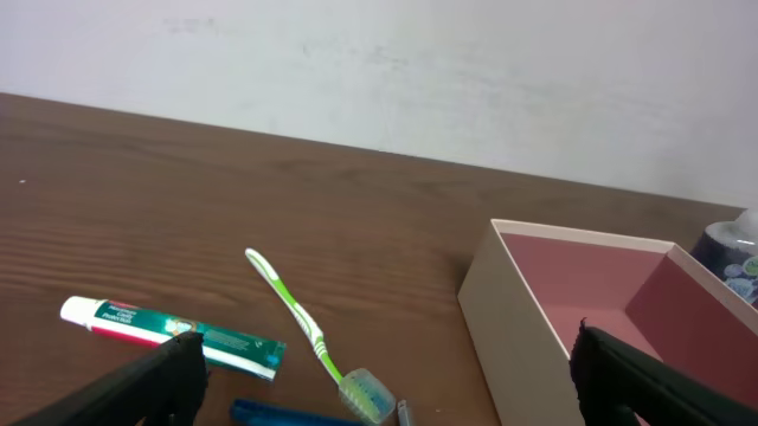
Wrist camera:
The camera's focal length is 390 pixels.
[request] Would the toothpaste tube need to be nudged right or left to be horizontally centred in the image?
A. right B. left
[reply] A.
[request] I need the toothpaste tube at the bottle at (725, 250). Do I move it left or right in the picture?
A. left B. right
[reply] B.
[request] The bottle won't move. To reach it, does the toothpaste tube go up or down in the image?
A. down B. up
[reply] B.
